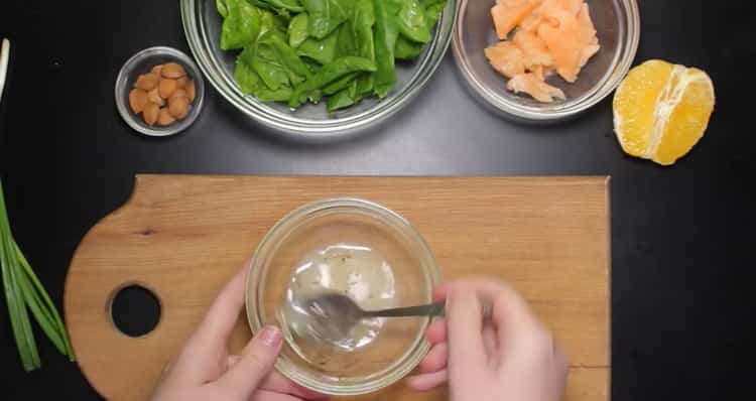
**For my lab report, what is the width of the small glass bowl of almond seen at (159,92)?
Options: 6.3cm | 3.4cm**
6.3cm

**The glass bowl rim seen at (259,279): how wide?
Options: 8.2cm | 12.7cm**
12.7cm

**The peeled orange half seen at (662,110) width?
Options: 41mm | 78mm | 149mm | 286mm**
78mm

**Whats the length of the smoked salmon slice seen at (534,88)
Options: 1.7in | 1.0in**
1.7in

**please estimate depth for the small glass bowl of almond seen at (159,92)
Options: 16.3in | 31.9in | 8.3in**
31.9in

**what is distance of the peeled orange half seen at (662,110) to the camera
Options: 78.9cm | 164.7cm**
78.9cm

